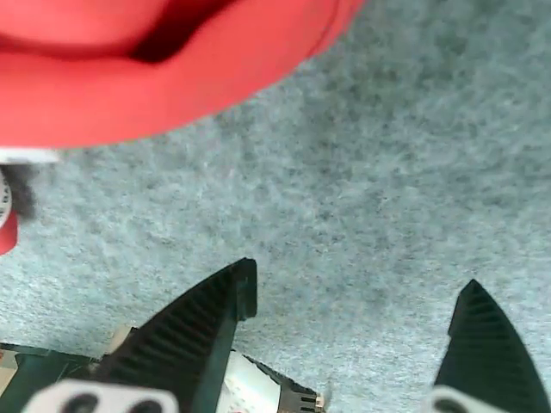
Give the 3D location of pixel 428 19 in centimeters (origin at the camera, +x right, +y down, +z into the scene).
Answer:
(3.5, -4.6, 9.5)

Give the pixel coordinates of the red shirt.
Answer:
(173,77)

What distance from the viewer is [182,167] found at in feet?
0.45

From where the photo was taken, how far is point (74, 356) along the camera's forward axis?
0.899 ft

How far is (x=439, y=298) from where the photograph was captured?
16.7cm

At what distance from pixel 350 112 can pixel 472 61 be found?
0.109 feet

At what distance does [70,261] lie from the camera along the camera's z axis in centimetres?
19.0

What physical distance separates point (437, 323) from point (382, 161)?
0.10 meters

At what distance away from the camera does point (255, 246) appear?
16.2 centimetres

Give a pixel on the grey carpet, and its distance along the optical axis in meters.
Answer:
[387, 172], 0.127 meters

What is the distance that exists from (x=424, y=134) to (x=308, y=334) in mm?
128

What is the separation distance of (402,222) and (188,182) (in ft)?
0.26

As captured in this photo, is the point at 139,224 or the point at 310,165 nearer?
the point at 310,165

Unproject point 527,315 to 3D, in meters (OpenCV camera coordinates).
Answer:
(0.104, 0.046, 0.166)

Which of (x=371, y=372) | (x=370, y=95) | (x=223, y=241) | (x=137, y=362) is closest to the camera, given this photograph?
(x=137, y=362)

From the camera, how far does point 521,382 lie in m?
0.08

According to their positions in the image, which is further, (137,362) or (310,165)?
(310,165)

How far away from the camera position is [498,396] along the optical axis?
77 millimetres

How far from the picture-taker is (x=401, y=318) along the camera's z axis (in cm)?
18.1
